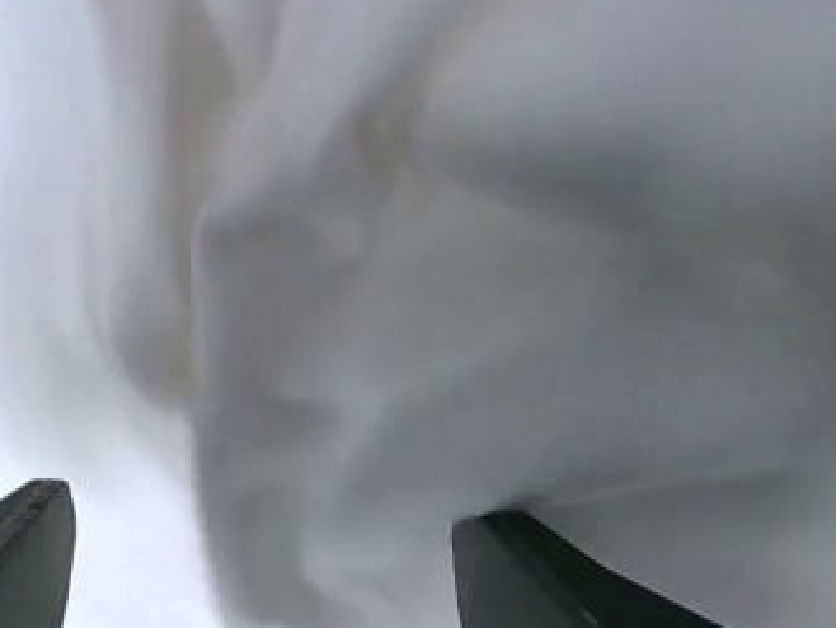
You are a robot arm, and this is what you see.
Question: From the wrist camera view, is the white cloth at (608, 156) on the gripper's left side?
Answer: no

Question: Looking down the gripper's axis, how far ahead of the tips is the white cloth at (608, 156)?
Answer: The white cloth at (608, 156): 10 millimetres.

